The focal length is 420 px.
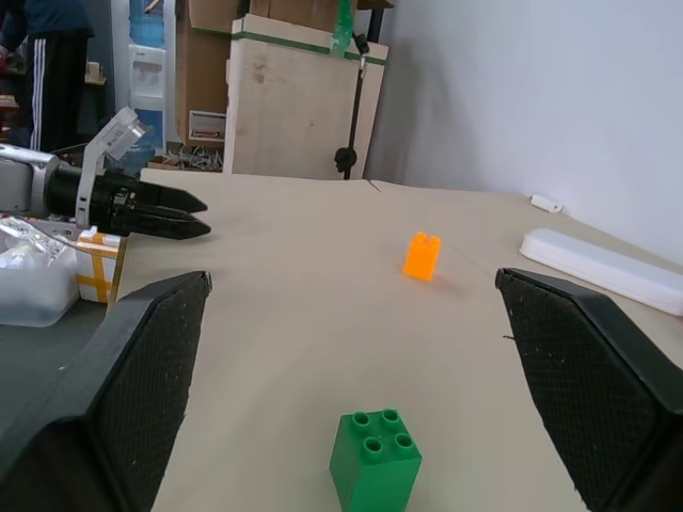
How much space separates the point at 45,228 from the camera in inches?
15.18

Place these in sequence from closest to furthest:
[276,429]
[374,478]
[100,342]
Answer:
1. [100,342]
2. [374,478]
3. [276,429]

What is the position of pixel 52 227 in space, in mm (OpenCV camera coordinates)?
(-259, -24, 383)

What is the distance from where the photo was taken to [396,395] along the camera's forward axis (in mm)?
277

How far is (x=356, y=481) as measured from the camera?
186 millimetres

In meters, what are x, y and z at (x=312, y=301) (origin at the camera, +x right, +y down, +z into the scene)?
(-0.021, 0.041, 0.371)

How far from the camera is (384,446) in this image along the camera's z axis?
19.4 cm

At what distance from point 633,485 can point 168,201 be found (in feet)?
1.44

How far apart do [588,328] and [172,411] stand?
0.247 ft

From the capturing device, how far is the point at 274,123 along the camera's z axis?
1.12m

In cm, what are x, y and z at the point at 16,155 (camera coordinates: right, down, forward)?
(-26.7, -8.3, 35.0)

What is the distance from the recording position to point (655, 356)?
64 millimetres

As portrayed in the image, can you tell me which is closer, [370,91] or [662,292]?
[662,292]

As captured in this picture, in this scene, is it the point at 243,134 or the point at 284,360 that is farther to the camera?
the point at 243,134

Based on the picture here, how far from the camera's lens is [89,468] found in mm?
56

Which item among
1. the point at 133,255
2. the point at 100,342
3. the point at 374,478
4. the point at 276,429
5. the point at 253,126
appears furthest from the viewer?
the point at 253,126

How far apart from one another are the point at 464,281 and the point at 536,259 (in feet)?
0.54

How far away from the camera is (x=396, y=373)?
29.8 centimetres

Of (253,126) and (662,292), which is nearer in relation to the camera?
(662,292)

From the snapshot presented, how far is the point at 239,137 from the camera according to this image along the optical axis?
1109 mm

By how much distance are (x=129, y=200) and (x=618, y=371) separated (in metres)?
0.40

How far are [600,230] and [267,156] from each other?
81.1 cm

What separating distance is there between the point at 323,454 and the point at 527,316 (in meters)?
0.17
